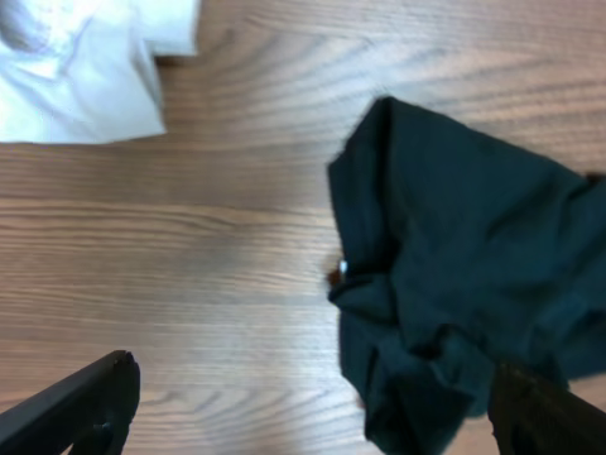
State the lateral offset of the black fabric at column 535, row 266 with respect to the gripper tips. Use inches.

Right 7.1 inches

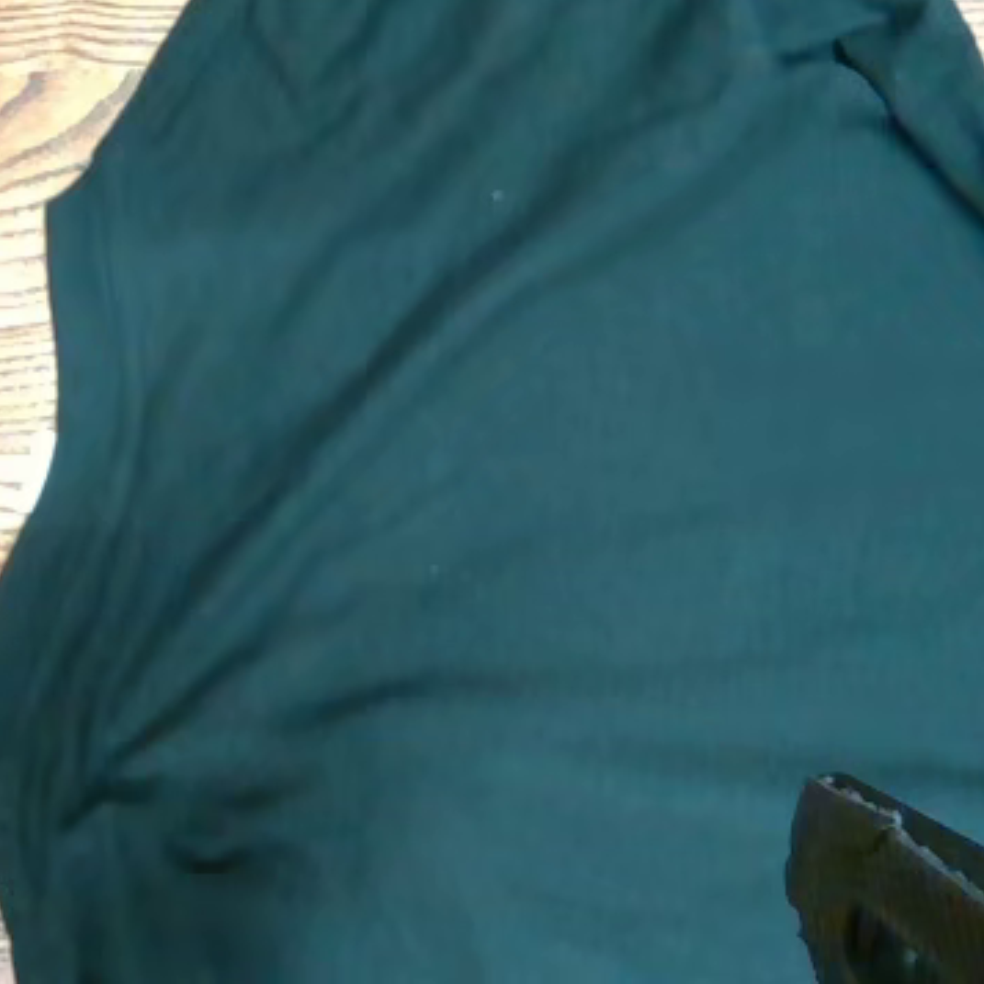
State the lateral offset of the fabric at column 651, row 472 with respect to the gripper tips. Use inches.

Right 3.7 inches

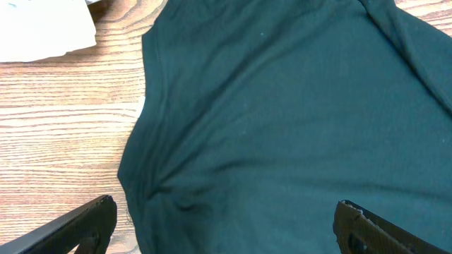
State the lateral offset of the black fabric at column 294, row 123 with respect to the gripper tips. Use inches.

Right 3.4 inches

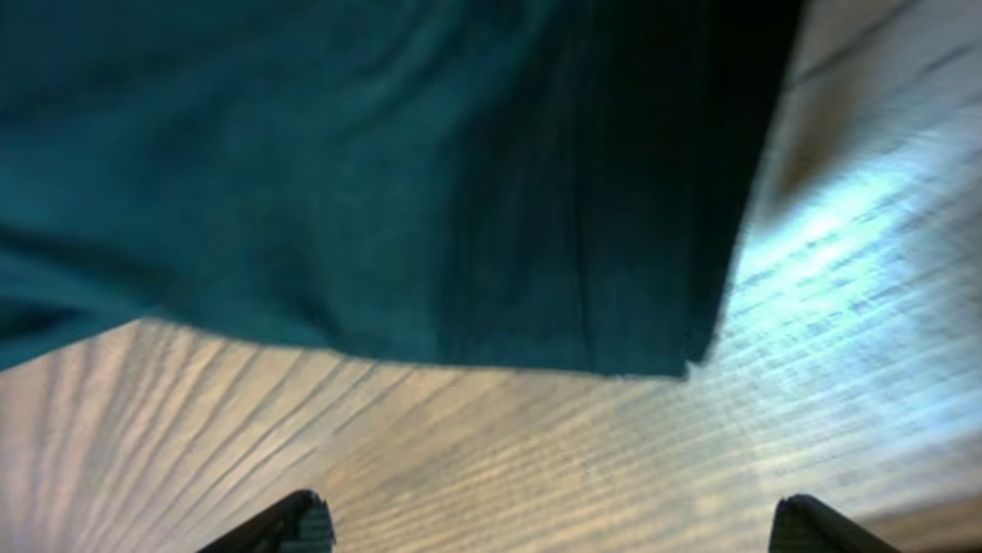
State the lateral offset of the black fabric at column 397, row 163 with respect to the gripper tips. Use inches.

Left 1.2 inches

